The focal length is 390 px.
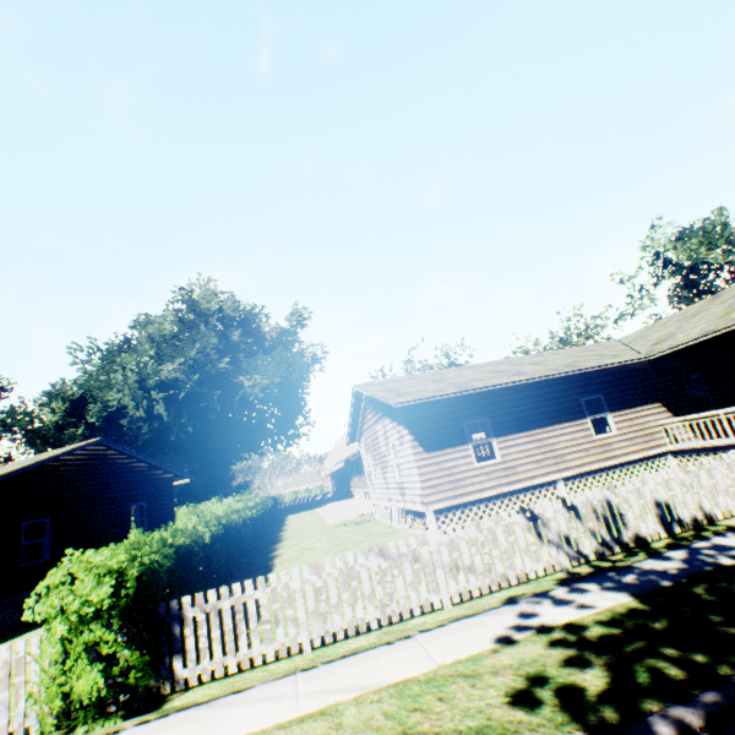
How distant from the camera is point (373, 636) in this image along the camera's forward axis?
654cm

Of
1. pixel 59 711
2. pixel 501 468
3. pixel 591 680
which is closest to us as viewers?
pixel 591 680

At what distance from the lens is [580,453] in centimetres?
1463

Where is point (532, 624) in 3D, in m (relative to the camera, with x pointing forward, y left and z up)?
(5.53, -2.30, -3.59)

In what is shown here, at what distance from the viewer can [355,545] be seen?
50.1ft

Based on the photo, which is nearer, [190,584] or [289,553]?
[190,584]

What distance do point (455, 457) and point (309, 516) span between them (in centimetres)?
2493

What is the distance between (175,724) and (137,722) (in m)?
0.72

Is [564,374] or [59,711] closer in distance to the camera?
[59,711]

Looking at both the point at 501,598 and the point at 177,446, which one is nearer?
the point at 501,598

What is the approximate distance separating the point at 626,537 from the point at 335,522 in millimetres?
19882

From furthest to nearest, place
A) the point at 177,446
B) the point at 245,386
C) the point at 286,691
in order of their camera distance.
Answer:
the point at 245,386 → the point at 177,446 → the point at 286,691

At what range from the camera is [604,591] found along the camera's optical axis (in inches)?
239

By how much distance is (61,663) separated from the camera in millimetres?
5840

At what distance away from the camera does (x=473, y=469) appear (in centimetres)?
1374

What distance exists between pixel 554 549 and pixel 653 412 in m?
11.4

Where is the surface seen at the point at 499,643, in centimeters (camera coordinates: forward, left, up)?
(519, -172, -363)

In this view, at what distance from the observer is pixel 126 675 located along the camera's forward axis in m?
5.93

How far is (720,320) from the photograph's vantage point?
13.1 m

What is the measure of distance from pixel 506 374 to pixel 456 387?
2816 mm

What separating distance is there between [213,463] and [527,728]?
47466 millimetres

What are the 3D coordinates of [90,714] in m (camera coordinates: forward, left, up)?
(5.27, 3.72, -4.66)

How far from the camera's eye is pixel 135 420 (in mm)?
36254
